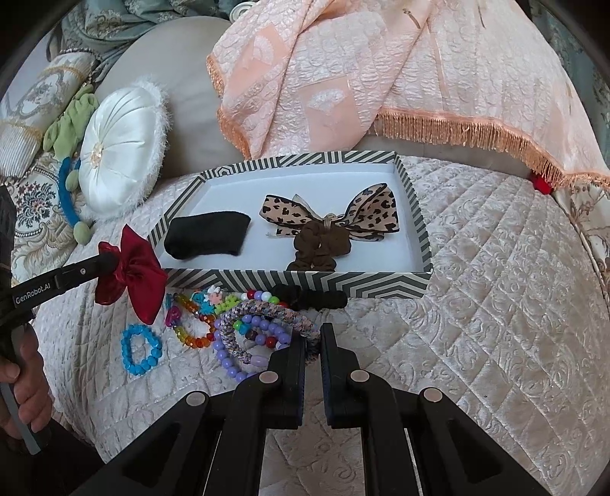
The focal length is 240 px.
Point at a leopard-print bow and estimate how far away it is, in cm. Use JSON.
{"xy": [369, 218], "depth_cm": 21.7}
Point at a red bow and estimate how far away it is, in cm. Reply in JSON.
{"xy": [138, 271], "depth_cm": 15.3}
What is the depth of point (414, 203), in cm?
22.1
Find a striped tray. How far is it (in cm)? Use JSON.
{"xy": [357, 285], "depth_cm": 18.2}
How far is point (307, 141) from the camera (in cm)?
38.5
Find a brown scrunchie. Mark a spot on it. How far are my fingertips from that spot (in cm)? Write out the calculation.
Where the fingertips would meet: pixel (308, 336), depth ≈ 12.9 cm
Brown scrunchie: pixel (318, 242), depth ≈ 21.1 cm
Ahead = object depth − fingertip depth = 21.1 − 12.9 = 8.2 cm
Right of the fingertips ≈ 1.0 cm
Down from the fingertips ≈ -6.3 cm
Total distance = √(ahead² + right² + down²) = √(8.2² + 1.0² + (-6.3)²) = 10.4 cm
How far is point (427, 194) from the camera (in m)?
0.281
